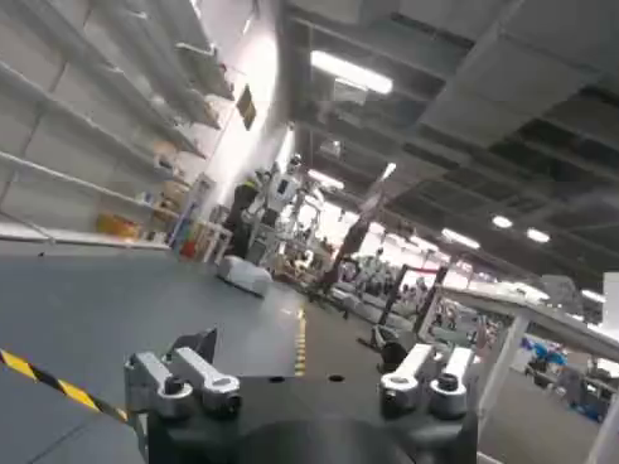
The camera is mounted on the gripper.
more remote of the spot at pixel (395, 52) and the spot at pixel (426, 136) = the spot at pixel (426, 136)
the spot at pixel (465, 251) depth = 8.30 m
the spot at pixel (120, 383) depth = 1.20 m
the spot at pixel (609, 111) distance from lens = 5.12 m
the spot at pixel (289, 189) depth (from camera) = 4.98 m
